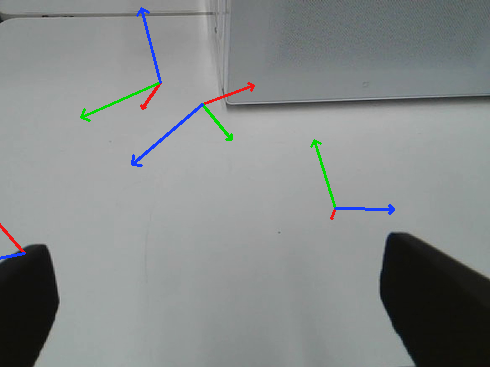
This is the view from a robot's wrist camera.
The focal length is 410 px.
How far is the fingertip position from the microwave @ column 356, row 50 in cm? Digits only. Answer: 41.3
